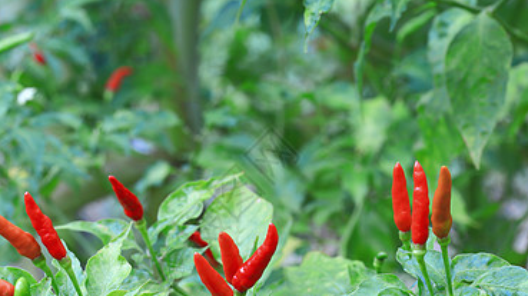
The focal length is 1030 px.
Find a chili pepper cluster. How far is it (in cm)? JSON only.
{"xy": [236, 268], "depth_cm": 46.3}
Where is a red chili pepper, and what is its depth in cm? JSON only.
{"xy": [419, 206], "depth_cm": 45.0}
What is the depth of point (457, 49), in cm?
62.0
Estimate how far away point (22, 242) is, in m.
0.483
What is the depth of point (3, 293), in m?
0.455
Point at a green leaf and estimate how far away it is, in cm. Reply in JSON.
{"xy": [478, 80], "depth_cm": 61.7}
